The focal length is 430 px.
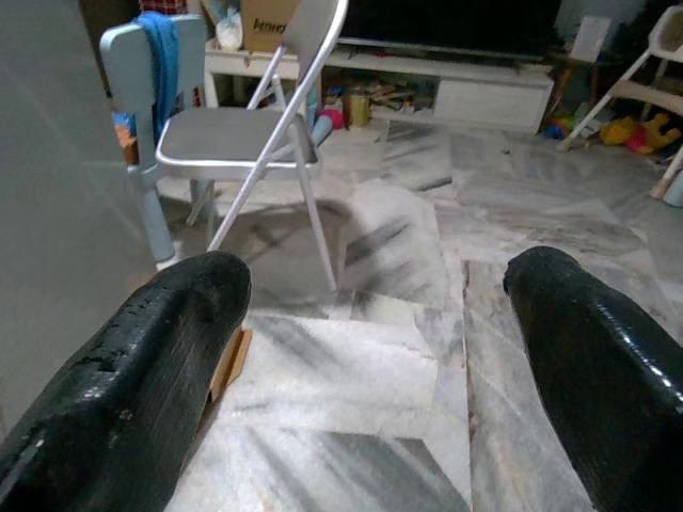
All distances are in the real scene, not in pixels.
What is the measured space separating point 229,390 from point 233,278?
946 millimetres

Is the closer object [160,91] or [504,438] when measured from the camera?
[504,438]

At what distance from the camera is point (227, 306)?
0.09 m

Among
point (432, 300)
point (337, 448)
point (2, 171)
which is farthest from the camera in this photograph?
point (432, 300)

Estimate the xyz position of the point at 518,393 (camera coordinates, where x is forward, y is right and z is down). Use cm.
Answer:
(100.4, 41.7, 33.0)

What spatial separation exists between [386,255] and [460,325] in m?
0.34

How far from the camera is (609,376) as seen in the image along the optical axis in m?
0.07

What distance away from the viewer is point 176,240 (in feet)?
4.49

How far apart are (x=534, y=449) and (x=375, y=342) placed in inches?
16.46

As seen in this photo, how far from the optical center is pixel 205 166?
951mm

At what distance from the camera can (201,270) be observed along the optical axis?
0.263 feet

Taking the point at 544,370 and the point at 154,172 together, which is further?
the point at 154,172

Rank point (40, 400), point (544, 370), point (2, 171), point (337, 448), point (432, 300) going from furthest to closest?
point (432, 300), point (337, 448), point (2, 171), point (544, 370), point (40, 400)

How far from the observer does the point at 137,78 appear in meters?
1.03

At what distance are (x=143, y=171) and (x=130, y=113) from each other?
6.69 inches

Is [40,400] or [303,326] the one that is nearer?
[40,400]

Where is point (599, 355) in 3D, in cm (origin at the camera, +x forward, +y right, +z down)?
(6.9, 4.2, 1.7)

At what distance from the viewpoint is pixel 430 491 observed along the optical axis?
2.704ft

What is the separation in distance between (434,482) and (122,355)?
0.92 meters

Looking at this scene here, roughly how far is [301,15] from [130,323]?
1.23 m

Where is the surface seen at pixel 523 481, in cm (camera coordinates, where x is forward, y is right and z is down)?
(84.7, 36.3, 45.4)

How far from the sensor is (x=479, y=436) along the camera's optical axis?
0.92 m

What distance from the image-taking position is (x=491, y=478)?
0.85 meters
